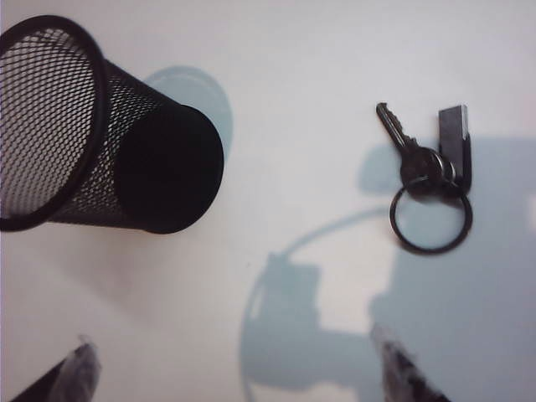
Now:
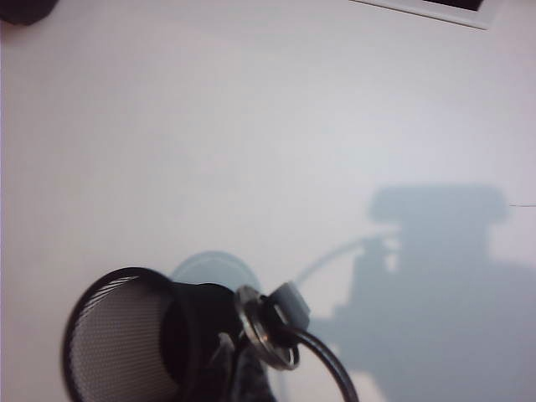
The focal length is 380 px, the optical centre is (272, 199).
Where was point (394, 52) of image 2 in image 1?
out of view
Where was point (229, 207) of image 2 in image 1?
[184, 14]
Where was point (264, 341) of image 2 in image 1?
moved
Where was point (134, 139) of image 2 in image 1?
out of view
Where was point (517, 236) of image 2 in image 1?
out of view
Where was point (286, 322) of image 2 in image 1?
on the gripper
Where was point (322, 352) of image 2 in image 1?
on the gripper
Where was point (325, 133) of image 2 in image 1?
out of view
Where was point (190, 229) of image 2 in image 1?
[140, 53]
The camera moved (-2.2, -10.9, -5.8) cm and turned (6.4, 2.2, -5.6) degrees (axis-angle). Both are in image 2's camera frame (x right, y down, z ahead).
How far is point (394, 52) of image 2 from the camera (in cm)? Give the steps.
Match in image 1: out of view, so can't triangulate
Estimated depth ≈ 31.8 cm
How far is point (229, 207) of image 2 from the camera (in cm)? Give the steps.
Match in image 1: (184, 14)
Lens distortion: small
With the camera's turn undone = (184, 14) rotated by (-6.4, -2.2, 5.6) degrees = (189, 55)
Parallax in y = 55 − 207 = -152 px
Pixels from centre = 55 − 199 = -144 px
Depth = (focal length × move down − pixels from centre × move ahead) / parallax = (380 × (-10.9) − (-144) × (-5.8)) / (-152) = (-4142 − 835.2) / (-152) = -4977.2 / (-152) = 32.7 cm
